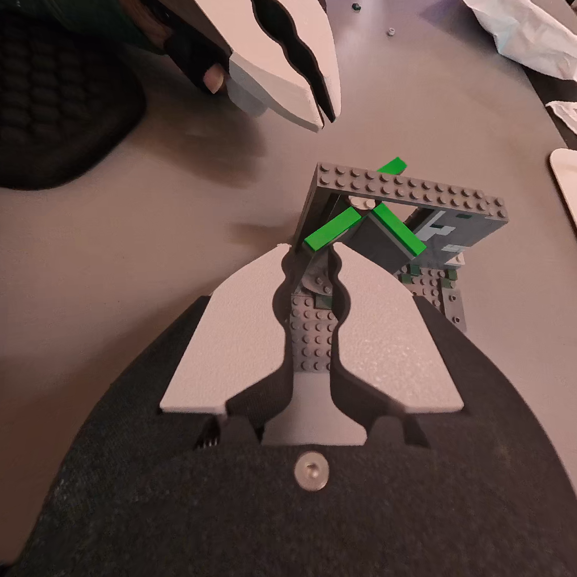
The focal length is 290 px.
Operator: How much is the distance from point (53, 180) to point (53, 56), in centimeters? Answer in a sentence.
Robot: The distance of point (53, 180) from point (53, 56) is about 9.9 centimeters.
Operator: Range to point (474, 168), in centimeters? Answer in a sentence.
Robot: Point (474, 168) appears at a camera distance of 26.6 centimeters.
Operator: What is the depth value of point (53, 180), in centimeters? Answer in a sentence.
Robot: Point (53, 180) lies at roughly 19.5 centimeters from the camera.
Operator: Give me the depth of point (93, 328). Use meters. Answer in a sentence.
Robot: Point (93, 328) sits 0.178 meters from the camera.
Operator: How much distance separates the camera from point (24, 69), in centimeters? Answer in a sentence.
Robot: Point (24, 69) appears at a camera distance of 20.2 centimeters.
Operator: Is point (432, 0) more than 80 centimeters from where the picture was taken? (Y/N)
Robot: N
